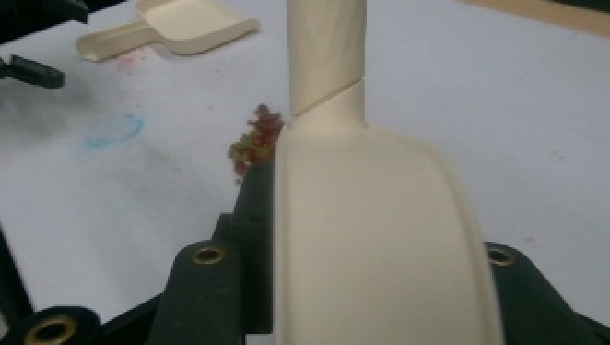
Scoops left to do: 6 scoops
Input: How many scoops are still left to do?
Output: There are 6 scoops left to do.
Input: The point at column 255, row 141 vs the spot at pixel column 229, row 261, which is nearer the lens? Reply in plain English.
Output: The nearer one is the spot at pixel column 229, row 261.
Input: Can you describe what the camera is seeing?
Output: A cream-coloured scoop fills the middle of the view, close to the camera, with black gripper parts around it. Behind it is a whitish surface with a blue mark, some faint reddish marks and a small clump of red and green bits. Another cream-coloured scoop lies near the top left.
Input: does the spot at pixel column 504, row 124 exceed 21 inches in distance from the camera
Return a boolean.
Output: false
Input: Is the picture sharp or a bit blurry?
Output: A bit blurry and grainy.
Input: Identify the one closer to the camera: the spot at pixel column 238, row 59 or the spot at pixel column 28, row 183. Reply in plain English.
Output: That's the spot at pixel column 28, row 183.
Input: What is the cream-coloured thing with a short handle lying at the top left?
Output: It looks like a small scoop, a bit like a dustpan.
